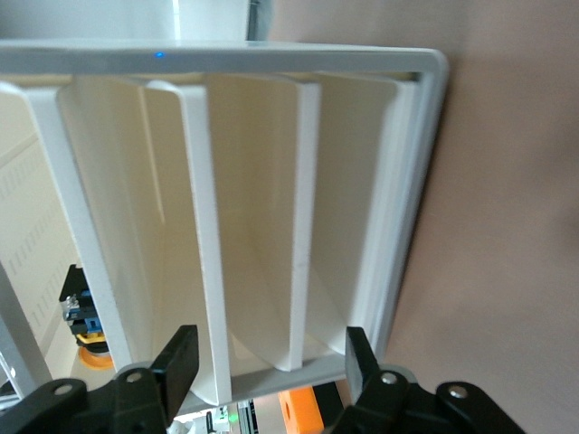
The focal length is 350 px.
Comparing how far point (x=338, y=247) and point (x=86, y=105) are from the camera, the farther is point (x=338, y=247).
Comparing how far point (x=412, y=201) and the drawer near (x=308, y=371) are from the camera, the farther is the drawer near (x=308, y=371).
Comparing how far point (x=178, y=321) and point (x=448, y=148) are from the camera, the farther is point (x=178, y=321).
From the lens, point (x=75, y=359) is about 10.8 in away.
